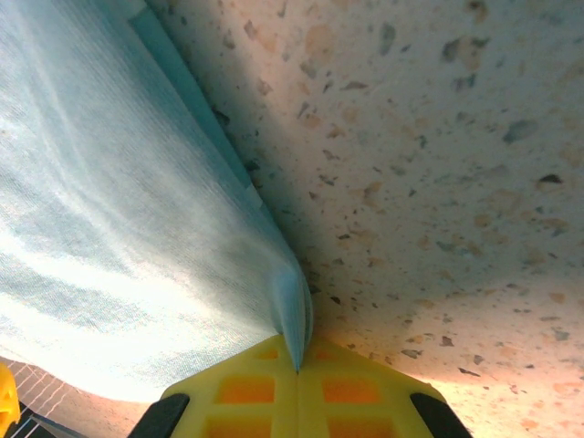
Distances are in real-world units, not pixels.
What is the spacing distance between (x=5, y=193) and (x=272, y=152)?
8.1 cm

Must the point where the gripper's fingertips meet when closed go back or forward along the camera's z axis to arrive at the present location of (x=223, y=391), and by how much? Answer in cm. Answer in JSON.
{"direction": "back", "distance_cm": 2.6}

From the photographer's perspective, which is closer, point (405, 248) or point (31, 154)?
point (405, 248)

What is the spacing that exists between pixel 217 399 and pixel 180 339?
0.052 m

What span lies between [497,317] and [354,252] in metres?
0.028

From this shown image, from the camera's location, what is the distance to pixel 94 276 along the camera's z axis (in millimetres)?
104

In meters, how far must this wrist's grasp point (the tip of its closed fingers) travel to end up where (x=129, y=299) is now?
0.053

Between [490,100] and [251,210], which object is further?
[251,210]

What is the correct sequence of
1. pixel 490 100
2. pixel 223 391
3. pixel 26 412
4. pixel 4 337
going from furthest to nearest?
pixel 26 412 → pixel 4 337 → pixel 223 391 → pixel 490 100

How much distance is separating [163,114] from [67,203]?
4.6 cm

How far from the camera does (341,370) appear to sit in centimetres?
7.2

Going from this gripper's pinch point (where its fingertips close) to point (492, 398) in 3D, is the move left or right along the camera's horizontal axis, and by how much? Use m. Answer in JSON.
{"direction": "right", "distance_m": 0.042}

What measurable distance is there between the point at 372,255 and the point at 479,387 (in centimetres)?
4.1

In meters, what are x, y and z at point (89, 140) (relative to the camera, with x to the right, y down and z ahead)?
(-0.040, -0.016, 0.070)

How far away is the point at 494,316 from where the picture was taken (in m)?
0.064

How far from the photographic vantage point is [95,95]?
0.064 m

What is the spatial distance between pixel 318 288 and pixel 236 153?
3.5 cm

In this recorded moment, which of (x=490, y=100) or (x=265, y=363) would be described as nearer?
(x=490, y=100)

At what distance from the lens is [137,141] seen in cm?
6.7

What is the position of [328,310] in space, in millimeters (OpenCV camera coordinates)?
(8, 20, 83)

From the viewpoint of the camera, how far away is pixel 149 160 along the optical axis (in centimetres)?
6.9

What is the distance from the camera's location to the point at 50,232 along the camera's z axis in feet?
0.325

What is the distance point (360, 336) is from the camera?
0.084 m

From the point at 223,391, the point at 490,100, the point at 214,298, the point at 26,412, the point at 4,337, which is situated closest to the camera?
the point at 490,100

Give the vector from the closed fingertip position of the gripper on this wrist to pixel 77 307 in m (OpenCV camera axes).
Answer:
(-0.076, -0.005, 0.028)

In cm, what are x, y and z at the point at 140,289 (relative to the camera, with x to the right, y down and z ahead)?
(-4.2, 1.9, 9.8)

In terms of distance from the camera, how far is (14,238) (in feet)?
0.351
